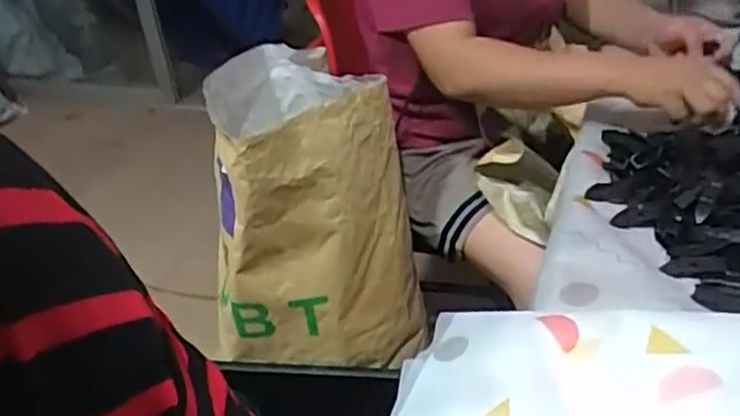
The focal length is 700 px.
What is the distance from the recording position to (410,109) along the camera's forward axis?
1002mm

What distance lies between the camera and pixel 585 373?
46.6 cm

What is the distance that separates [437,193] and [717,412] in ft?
1.951

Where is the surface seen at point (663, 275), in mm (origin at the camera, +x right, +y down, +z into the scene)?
(250, 57, 600)

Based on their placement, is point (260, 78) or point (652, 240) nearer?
point (652, 240)

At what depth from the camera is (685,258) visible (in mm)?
593

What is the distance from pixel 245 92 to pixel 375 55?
0.201 meters

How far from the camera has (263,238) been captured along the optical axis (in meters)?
0.867

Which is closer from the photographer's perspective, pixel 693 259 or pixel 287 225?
pixel 693 259

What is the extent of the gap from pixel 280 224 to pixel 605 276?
1.318ft

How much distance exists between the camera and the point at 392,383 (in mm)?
909

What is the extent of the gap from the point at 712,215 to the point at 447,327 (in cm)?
25.9

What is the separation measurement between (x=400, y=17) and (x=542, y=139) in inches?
10.29

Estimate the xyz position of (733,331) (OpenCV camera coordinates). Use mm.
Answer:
(239, 81, 462)

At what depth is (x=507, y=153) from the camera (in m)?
0.906

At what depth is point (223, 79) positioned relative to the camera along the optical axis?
3.309 feet

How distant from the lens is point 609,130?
30.50 inches

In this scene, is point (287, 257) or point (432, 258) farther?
point (432, 258)

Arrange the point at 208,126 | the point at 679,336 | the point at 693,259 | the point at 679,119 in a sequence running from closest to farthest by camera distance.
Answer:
the point at 679,336, the point at 693,259, the point at 679,119, the point at 208,126

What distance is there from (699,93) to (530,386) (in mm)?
420

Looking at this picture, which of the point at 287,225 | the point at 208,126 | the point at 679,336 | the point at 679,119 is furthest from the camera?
the point at 208,126

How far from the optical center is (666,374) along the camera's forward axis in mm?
447

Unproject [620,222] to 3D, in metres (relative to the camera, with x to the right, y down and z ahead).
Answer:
(0.241, 0.014, 0.674)
